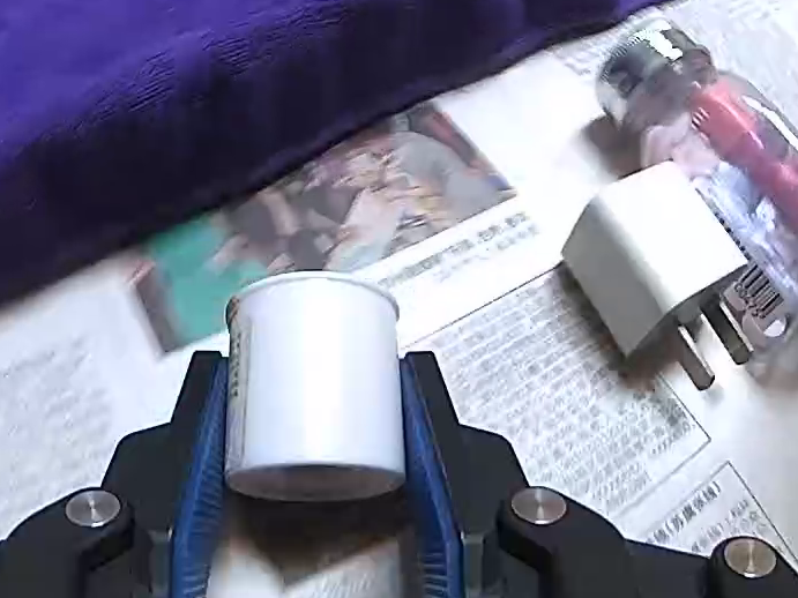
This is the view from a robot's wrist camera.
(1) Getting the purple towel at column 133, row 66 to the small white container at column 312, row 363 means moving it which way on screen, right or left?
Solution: right
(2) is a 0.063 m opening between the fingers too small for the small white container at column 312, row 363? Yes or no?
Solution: no
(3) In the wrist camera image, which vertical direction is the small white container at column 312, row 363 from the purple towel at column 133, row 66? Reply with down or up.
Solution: down
